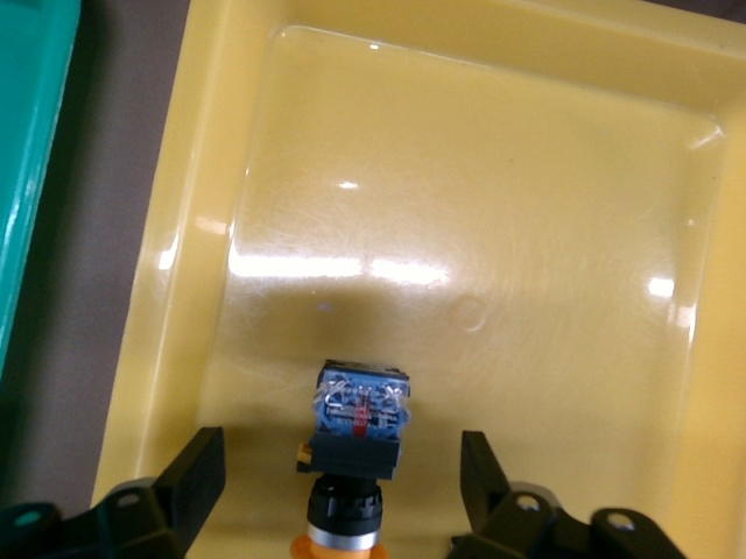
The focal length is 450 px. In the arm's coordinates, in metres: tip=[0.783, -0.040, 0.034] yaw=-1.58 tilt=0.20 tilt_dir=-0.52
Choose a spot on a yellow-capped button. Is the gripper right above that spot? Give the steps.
Yellow-capped button: at (356, 437)
Spot straight below the gripper: (346, 442)
Error right in the image ≈ 0.004 m
Error up in the image ≈ 0.002 m
Image right, in the arm's axes = (cos(yaw), sin(yaw)) = (cos(-1.58), sin(-1.58)) = (-0.009, -1.000)
Image up, in the arm's axes = (-sin(yaw), cos(yaw)) = (1.000, -0.009)
Move = error right × image right + error up × image up = 0.004 × (-0.009, -1.000) + 0.002 × (1.000, -0.009) = (0.002, -0.004) m
New position = tip + move = (0.783, -0.040) + (0.002, -0.004) = (0.785, -0.044) m
Length of the move = √(0.002² + (-0.004)²) = 0.004 m
Lined up (within 0.02 m)? 0.004 < 0.02, so yes
